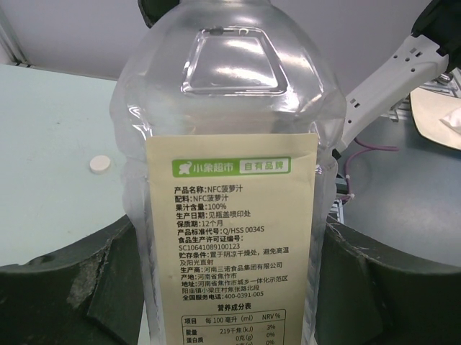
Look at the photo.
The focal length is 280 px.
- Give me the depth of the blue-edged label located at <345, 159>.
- no blue-edged label visible
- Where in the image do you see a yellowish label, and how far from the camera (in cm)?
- <230, 237>, 9cm
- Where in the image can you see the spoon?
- no spoon in this image
